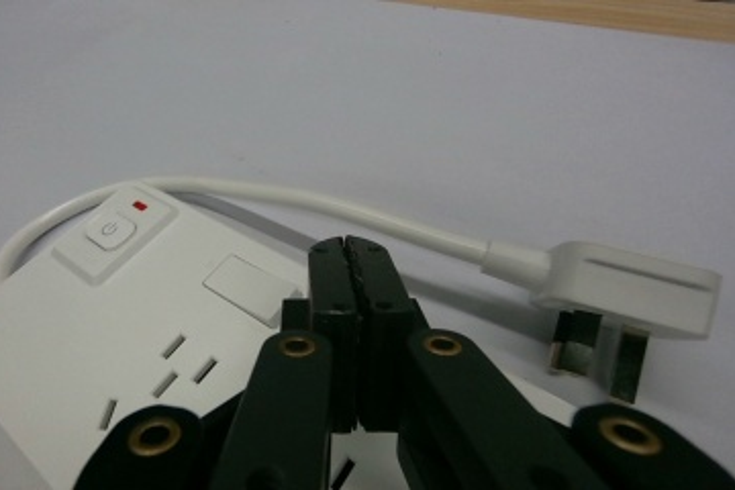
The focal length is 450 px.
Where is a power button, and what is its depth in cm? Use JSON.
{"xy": [109, 229], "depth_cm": 15.3}
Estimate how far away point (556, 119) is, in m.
0.202
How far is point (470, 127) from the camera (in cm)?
20.6
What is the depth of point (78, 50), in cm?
31.6
